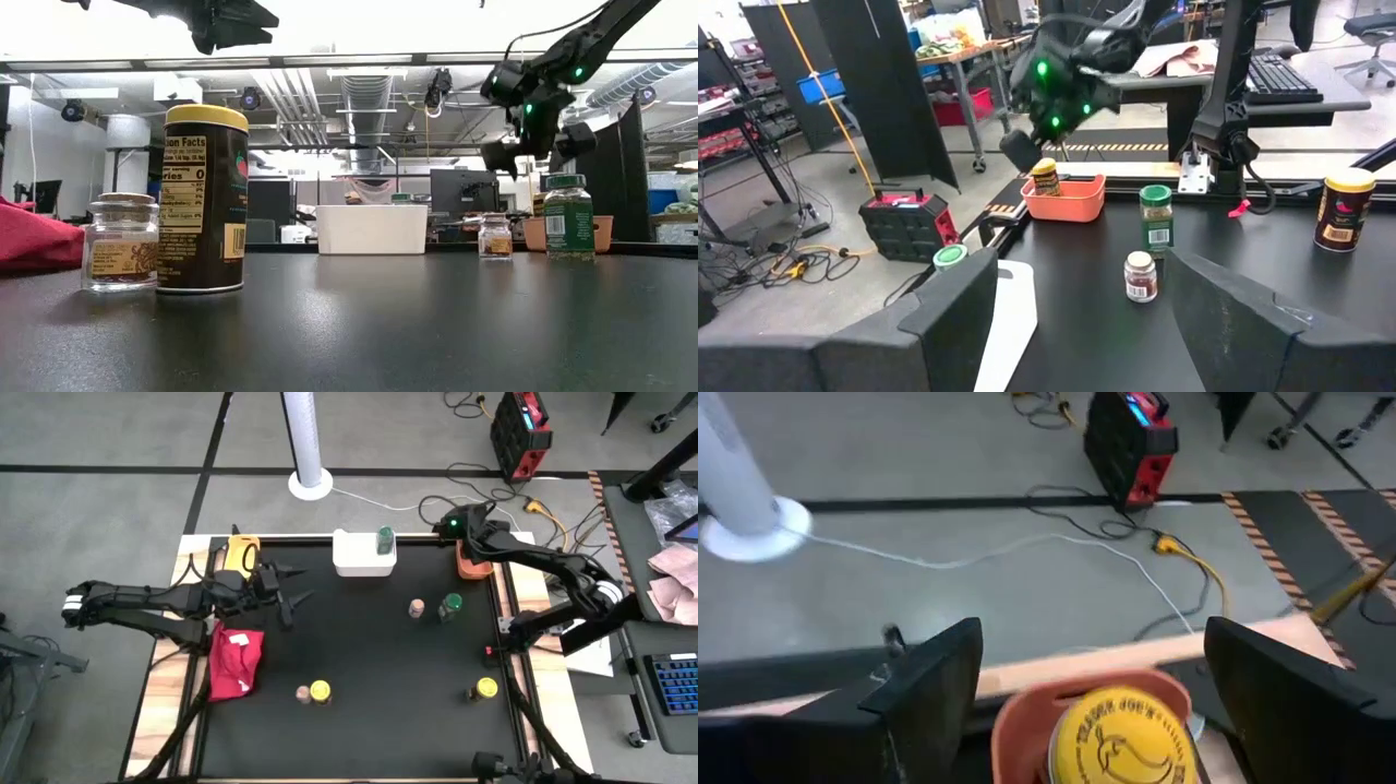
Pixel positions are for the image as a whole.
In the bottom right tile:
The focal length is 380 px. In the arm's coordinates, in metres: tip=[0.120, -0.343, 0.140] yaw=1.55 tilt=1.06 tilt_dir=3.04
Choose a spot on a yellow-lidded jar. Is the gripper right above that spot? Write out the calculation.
Yellow-lidded jar: pixel (1121, 732)
Where the gripper would land: (1080, 688)
Error right in the picture ≈ 0.013 m
Error up in the picture ≈ -0.016 m
Picture right, in the arm's axes = (cos(yaw), sin(yaw)) = (cos(1.55), sin(1.55)) = (0.021, 1.000)
Picture up, in the arm's axes = (-sin(yaw), cos(yaw)) = (-1.000, 0.021)
Move = error right × picture right + error up × picture up = 0.013 × (0.021, 1.000) + (-0.016) × (-1.000, 0.021) = (0.016, 0.013) m
Target = tip + move = (0.120, -0.343) + (0.016, 0.013) = (0.136, -0.330) m
Length of the move = √(0.016² + 0.013²) = 0.021 m
Lined up (within 0.02 m)? 0.021 ≥ 0.02, so no
